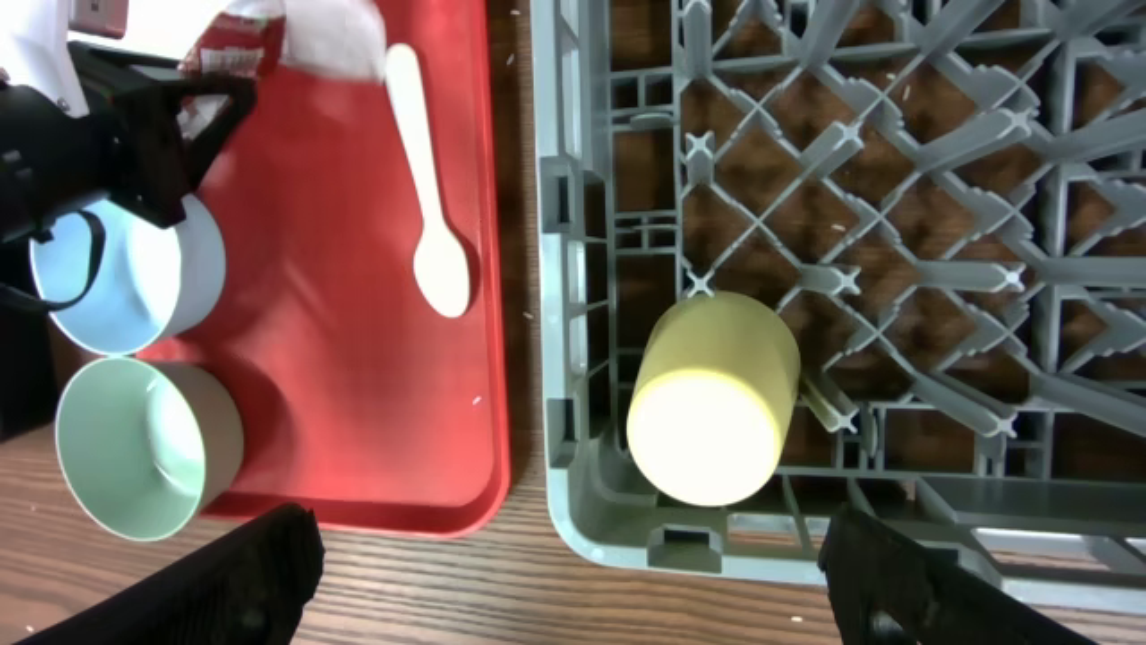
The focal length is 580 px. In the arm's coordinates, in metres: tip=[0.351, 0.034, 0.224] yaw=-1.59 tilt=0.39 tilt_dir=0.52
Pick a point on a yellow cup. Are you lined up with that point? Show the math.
Yellow cup: at (713, 395)
Where the gripper would land: (640, 381)
Offset right in the image ≈ 0.027 m
Offset up in the image ≈ -0.001 m
Image right, in the arm's axes = (cos(yaw), sin(yaw)) = (cos(-1.59), sin(-1.59)) = (-0.019, -1.000)
Image up, in the arm's axes = (-sin(yaw), cos(yaw)) = (1.000, -0.019)
Move = offset right × image right + offset up × image up = 0.027 × (-0.019, -1.000) + (-0.001) × (1.000, -0.019) = (-0.002, -0.027) m
Target = tip + move = (0.351, 0.034) + (-0.002, -0.027) = (0.349, 0.007) m
Length of the move = √((-0.002)² + (-0.027)²) = 0.027 m
Lined up (within 0.02 m)? 0.027 ≥ 0.02, so no
